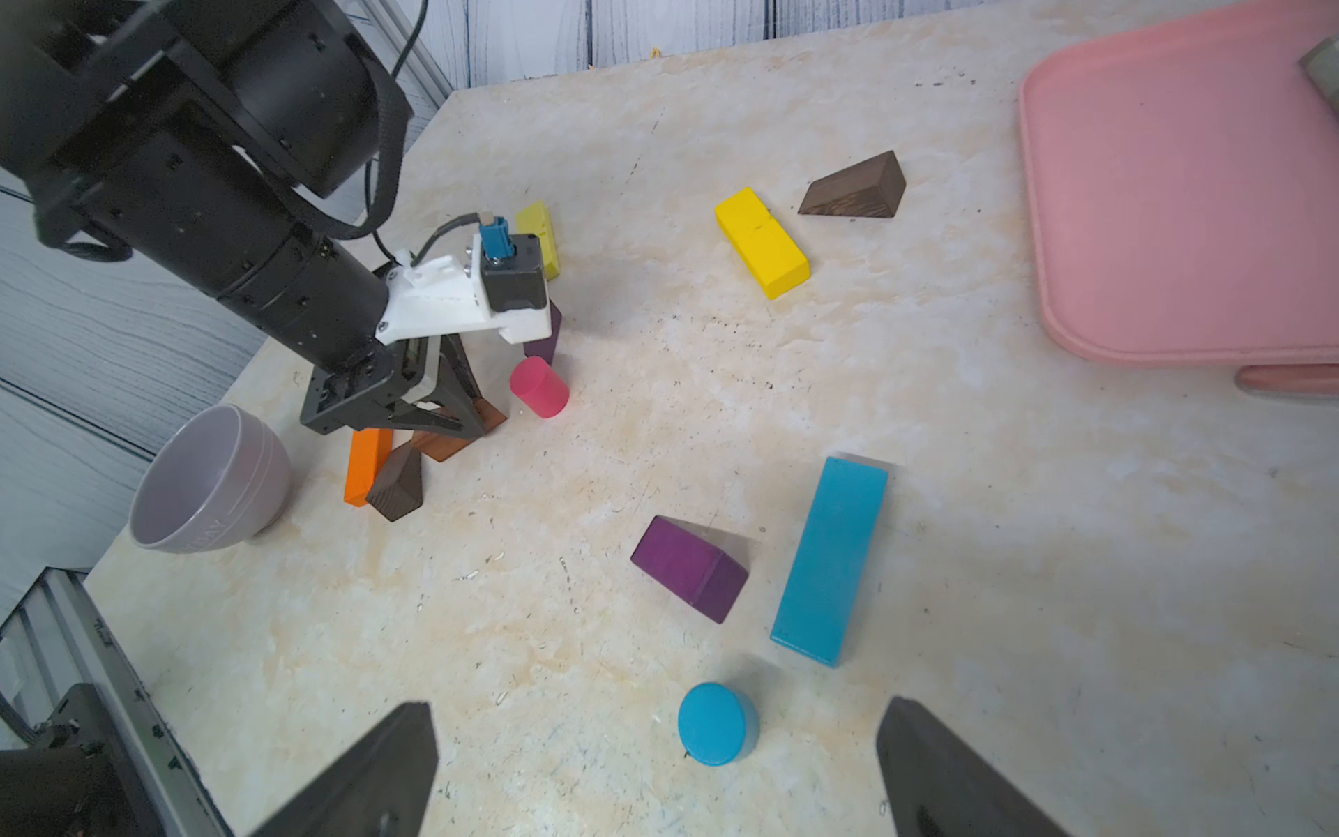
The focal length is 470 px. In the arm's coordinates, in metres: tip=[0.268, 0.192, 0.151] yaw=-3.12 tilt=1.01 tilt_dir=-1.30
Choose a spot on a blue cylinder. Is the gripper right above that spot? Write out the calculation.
Blue cylinder: pixel (717, 725)
Where the gripper would land: (776, 718)
Offset right in the picture ≈ -0.020 m
Offset up in the picture ≈ -0.003 m
Picture right, in the arm's axes = (cos(yaw), sin(yaw)) = (cos(-3.12), sin(-3.12)) = (-1.000, -0.022)
Picture up, in the arm's axes = (-sin(yaw), cos(yaw)) = (0.022, -1.000)
Move = offset right × picture right + offset up × picture up = -0.020 × (-1.000, -0.022) + (-0.003) × (0.022, -1.000) = (0.020, 0.003) m
Target = tip + move = (0.268, 0.192) + (0.020, 0.003) = (0.288, 0.195) m
Distance to move = √(0.020² + 0.003²) = 0.02022 m
Lined up (within 0.02 m)? 0.02022 ≥ 0.02, so no
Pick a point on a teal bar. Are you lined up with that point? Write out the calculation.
Teal bar: pixel (830, 559)
Where the gripper would land: (776, 718)
Offset right in the picture ≈ 0.033 m
Offset up in the picture ≈ 0.061 m
Picture right, in the arm's axes = (cos(yaw), sin(yaw)) = (cos(-3.12), sin(-3.12)) = (-1.000, -0.022)
Picture up, in the arm's axes = (-sin(yaw), cos(yaw)) = (0.022, -1.000)
Move = offset right × picture right + offset up × picture up = 0.033 × (-1.000, -0.022) + 0.061 × (0.022, -1.000) = (-0.032, -0.062) m
Target = tip + move = (0.268, 0.192) + (-0.032, -0.062) = (0.236, 0.130) m
Distance to move = √((-0.032)² + (-0.062)²) = 0.070 m
Lined up (within 0.02 m)? 0.070 ≥ 0.02, so no
